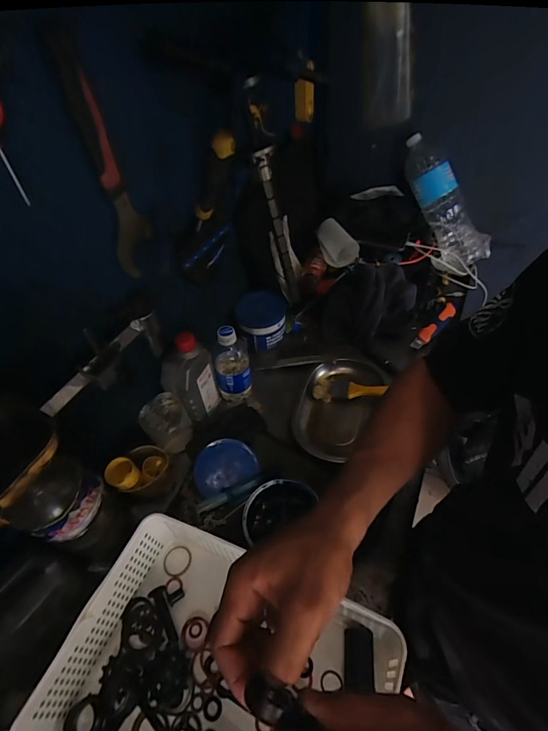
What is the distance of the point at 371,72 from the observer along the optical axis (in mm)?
522

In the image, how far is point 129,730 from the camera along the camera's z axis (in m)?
0.405

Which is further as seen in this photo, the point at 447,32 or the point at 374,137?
the point at 374,137

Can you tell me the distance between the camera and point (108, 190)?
41.7 centimetres

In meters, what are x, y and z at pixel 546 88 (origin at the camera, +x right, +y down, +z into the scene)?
(0.728, -0.739, 0.998)

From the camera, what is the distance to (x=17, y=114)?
31.9 cm

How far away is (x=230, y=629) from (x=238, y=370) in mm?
482

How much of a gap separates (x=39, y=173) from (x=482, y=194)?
964 millimetres

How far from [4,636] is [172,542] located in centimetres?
20.4

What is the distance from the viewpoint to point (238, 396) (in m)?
0.713

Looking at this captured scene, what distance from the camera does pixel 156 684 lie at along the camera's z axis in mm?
427

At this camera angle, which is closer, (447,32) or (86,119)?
(86,119)

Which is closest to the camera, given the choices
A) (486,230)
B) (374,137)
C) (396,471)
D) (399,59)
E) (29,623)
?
(396,471)

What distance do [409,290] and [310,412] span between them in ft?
1.090

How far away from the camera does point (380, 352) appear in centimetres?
77.5

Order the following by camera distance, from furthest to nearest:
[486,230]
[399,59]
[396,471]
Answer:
[486,230], [399,59], [396,471]

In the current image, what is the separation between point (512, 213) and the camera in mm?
955

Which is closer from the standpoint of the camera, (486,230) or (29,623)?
(29,623)

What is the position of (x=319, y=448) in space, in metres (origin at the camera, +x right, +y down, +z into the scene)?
(0.078, 0.141, 0.636)

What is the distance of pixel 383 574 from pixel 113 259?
1.768 ft

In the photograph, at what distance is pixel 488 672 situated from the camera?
0.304 metres

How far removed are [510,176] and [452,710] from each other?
3.518 feet

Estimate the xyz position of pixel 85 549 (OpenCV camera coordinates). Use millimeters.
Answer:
(-220, 214, 436)
